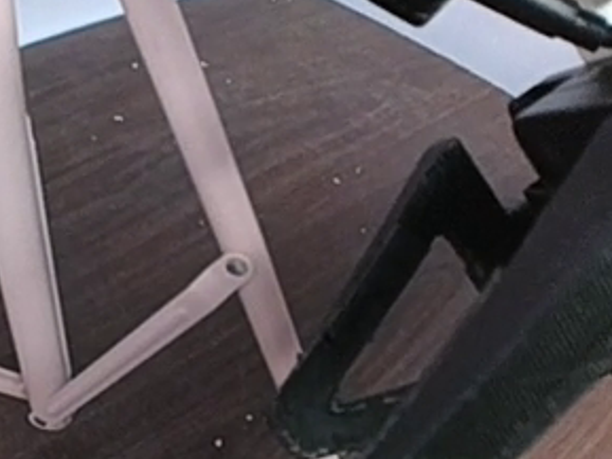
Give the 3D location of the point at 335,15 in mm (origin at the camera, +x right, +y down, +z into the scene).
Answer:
(33, -226, 734)

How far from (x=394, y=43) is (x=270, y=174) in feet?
0.906

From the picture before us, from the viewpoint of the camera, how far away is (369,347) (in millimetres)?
391

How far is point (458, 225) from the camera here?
15.5cm

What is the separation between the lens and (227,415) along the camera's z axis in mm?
344

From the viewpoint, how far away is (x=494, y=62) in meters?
0.721

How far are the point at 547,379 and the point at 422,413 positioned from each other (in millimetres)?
15

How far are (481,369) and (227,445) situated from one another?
28.3 cm

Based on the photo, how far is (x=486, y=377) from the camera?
0.067 m

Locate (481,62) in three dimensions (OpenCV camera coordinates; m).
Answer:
(0.186, -0.179, 0.732)

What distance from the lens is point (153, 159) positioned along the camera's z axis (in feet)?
1.624

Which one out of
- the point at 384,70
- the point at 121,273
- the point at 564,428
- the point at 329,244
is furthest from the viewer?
the point at 384,70

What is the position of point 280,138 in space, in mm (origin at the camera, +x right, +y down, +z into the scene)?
(-19, -69, 535)

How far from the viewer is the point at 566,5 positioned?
0.111m

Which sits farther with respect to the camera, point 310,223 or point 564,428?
point 310,223

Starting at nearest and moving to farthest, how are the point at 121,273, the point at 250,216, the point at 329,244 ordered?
the point at 250,216 < the point at 121,273 < the point at 329,244

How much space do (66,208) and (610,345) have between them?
425mm

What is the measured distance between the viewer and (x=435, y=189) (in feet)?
0.505

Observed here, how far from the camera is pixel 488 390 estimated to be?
0.067 m

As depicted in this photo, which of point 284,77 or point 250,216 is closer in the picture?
point 250,216

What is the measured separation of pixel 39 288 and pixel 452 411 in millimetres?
210

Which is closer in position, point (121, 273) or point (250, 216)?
point (250, 216)

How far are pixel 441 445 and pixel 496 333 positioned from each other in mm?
13
